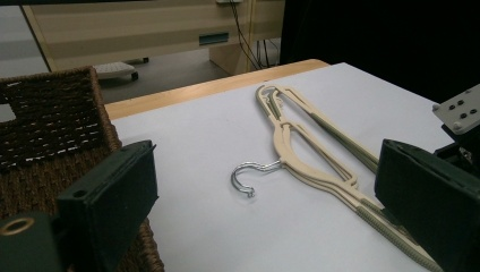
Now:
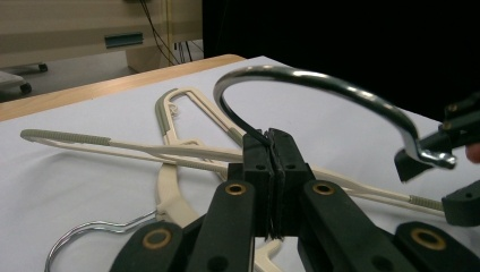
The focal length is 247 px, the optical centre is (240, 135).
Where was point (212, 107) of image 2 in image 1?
[305, 100]
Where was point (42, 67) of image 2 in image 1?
[145, 59]
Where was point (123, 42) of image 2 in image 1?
[213, 40]
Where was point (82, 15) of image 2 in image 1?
[185, 18]
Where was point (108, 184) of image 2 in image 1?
[249, 144]
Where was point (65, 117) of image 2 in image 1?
[212, 102]
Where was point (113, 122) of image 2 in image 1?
[242, 108]
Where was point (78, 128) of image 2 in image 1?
[222, 110]
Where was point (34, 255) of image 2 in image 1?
[224, 172]
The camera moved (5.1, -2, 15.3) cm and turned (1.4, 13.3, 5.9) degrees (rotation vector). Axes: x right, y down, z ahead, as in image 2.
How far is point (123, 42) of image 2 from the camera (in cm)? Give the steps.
Match in image 1: (213, 40)
Lens distortion: small
Without the rotation = (213, 40) rotated by (-1.4, -13.3, -5.9) degrees = (143, 48)
Disparity in x = 143 - 123 = 20 px
Pixels from centre = 143 - 240 = -97 px
Depth = (focal length * move right - pixels from centre * move ahead) / disparity = (247 * 5.1 - (-97) * 15.3) / 20 = (1259.7 - (-1484.1)) / 20 = 2743.8 / 20 = 137.2 cm
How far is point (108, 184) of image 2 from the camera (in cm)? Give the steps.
Match in image 1: (249, 144)
Lens distortion: small
Without the rotation = (249, 144) rotated by (-1.4, -13.3, -5.9) degrees = (192, 152)
Disparity in x = 192 - 108 = 84 px
Pixels from centre = 192 - 240 = -48 px
Depth = (focal length * move right - pixels from centre * move ahead) / disparity = (247 * 5.1 - (-48) * 15.3) / 84 = (1259.7 - (-734.4)) / 84 = 1994.1 / 84 = 23.7 cm
